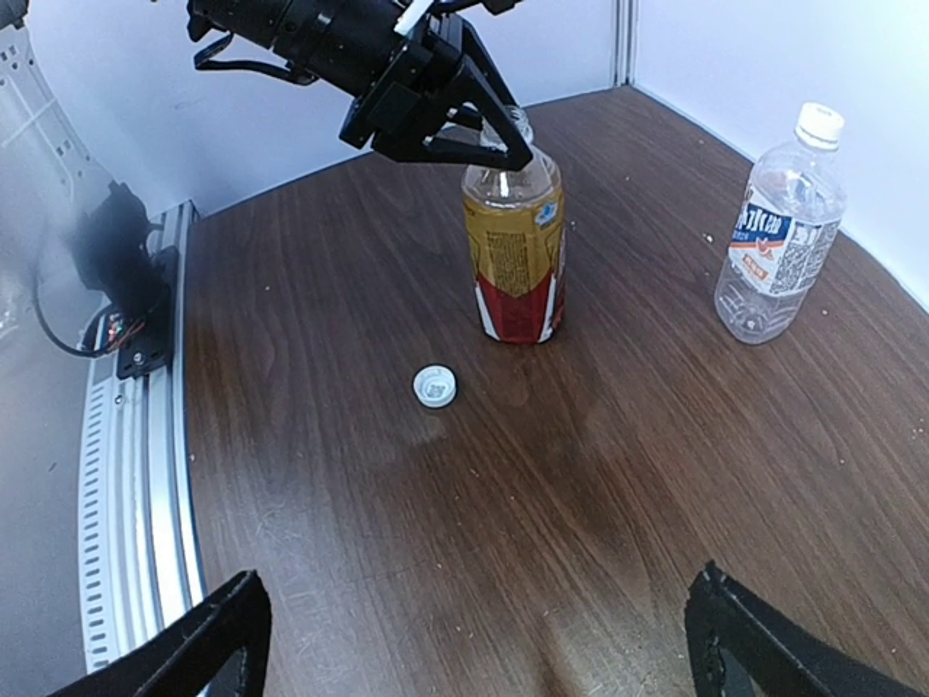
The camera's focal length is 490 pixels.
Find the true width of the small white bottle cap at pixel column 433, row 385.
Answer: Something like 3 centimeters.
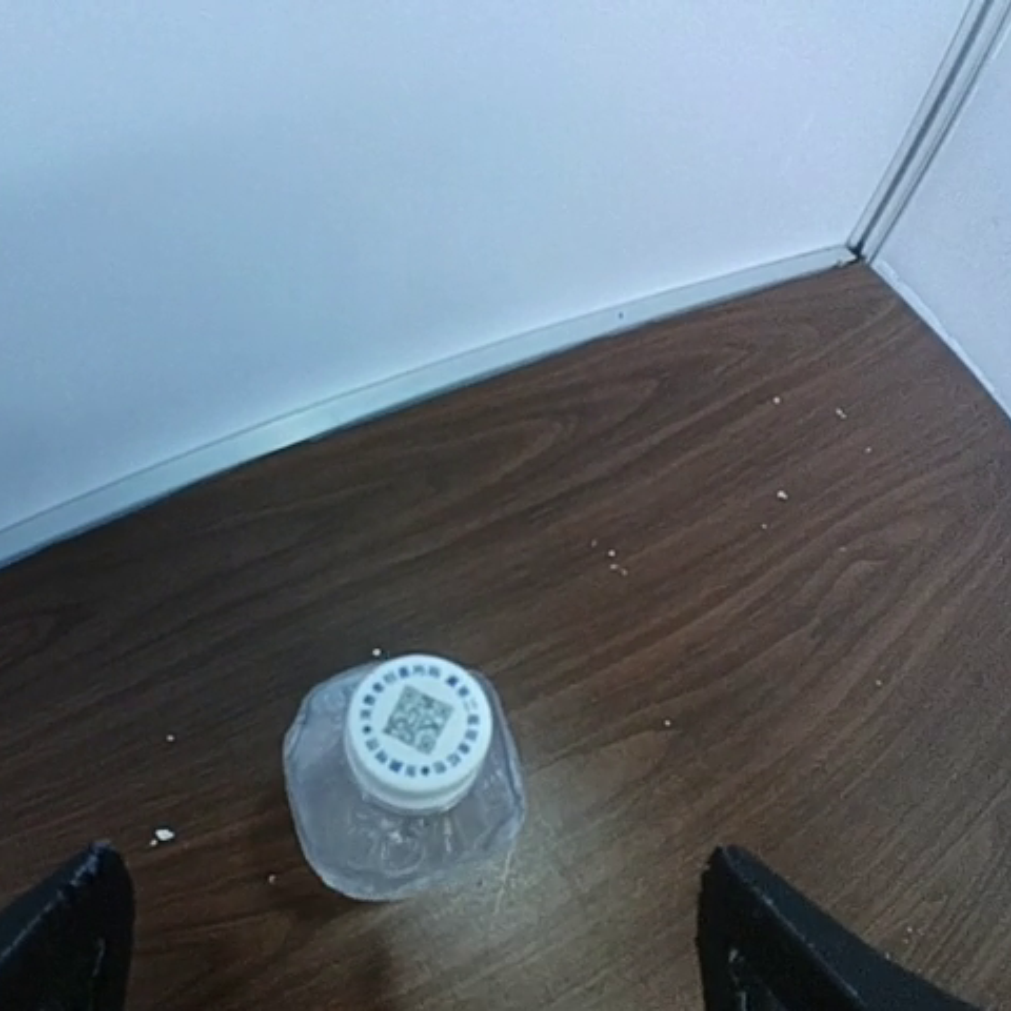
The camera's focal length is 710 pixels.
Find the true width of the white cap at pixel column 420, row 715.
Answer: Something like 3 centimeters.
